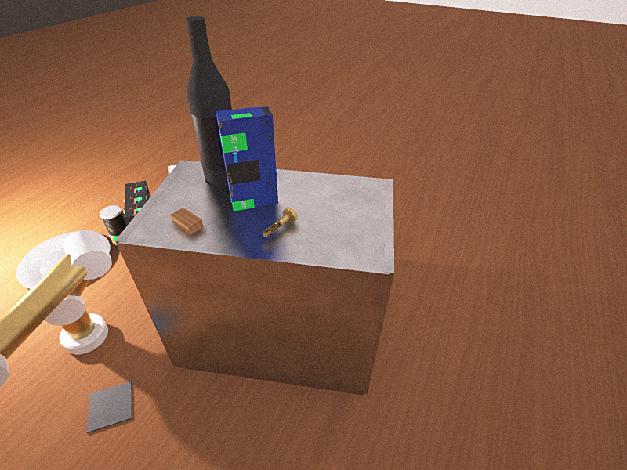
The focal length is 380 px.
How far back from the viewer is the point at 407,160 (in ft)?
5.477

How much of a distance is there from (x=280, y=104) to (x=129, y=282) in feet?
4.500

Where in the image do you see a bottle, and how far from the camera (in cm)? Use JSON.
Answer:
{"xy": [206, 103], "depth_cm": 65.8}

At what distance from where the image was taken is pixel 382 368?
92.7cm

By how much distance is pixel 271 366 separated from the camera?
2.800 ft

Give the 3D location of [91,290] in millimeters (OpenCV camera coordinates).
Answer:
(-653, 162, 1104)

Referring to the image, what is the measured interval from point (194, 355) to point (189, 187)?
1.277 feet

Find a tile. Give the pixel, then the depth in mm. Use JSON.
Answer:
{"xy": [110, 406], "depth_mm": 847}

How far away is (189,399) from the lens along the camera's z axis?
865mm

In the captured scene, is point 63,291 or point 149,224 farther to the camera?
point 63,291

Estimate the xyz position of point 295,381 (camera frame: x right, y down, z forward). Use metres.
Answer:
(-0.043, 0.343, 0.881)

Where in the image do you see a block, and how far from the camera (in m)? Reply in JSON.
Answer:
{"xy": [186, 221], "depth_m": 0.666}

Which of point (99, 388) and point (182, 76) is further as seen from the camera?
point (182, 76)

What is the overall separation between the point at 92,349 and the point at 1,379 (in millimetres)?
259

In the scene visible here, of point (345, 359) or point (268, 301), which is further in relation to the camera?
point (345, 359)

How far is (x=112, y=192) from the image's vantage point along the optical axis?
1472 millimetres

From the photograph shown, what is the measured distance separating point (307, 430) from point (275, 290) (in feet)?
1.191

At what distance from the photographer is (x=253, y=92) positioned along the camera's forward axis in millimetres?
2252

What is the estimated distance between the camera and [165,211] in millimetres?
715

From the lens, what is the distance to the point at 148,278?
0.702 metres

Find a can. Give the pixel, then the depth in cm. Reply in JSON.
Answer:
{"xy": [113, 221], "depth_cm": 117.7}
